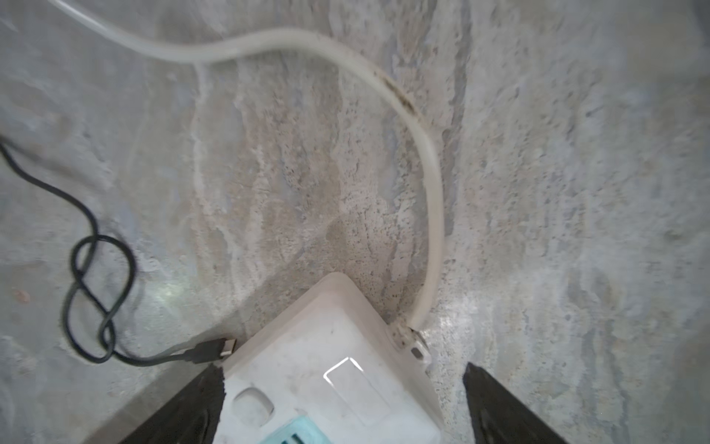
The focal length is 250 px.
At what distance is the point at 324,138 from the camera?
115 mm

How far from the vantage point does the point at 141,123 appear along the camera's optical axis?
4.77 inches

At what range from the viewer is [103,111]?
0.122 m

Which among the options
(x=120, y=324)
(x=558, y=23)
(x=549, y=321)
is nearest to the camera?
(x=558, y=23)

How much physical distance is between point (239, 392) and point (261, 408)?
0.48 inches

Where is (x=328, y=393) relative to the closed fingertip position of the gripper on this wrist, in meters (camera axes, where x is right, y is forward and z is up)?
(-0.005, 0.015, -0.012)

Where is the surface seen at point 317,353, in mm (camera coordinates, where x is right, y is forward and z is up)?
(-10, 106, -45)

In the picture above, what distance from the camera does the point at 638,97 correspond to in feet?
0.329

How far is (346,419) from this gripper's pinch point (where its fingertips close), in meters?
0.029

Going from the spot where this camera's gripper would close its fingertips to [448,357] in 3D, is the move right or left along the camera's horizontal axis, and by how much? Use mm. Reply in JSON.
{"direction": "right", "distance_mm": 56}

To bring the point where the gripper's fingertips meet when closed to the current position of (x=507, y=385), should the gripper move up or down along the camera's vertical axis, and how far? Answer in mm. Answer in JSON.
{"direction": "down", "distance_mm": 20}

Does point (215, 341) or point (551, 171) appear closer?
point (551, 171)

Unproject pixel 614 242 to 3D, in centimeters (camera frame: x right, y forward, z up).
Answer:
(12.2, 11.1, -0.1)

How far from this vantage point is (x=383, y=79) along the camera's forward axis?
0.353 ft

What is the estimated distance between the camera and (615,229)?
110 mm

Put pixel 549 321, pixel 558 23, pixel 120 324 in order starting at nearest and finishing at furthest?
pixel 558 23 < pixel 549 321 < pixel 120 324

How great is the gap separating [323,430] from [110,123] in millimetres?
171

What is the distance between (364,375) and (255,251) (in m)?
0.076

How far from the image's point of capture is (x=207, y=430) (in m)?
0.085

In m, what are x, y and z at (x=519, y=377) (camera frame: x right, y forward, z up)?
(0.091, 0.127, -0.066)

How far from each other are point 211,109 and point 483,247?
14.1 cm

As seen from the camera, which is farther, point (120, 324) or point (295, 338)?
point (120, 324)

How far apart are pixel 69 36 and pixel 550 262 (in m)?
0.244

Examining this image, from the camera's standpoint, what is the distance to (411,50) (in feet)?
0.344

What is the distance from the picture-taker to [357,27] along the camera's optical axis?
0.345ft

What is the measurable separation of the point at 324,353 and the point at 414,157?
0.292ft

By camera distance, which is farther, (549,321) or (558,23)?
(549,321)
